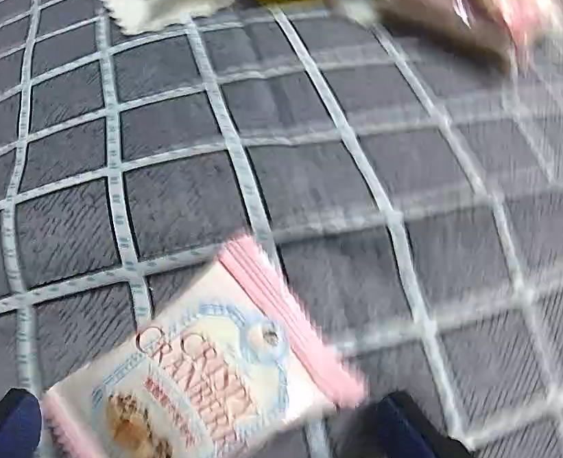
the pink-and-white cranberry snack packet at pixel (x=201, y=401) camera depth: 11 centimeters
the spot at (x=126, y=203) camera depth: 14 centimeters
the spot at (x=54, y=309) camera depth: 12 centimeters
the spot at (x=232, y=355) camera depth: 12 centimeters
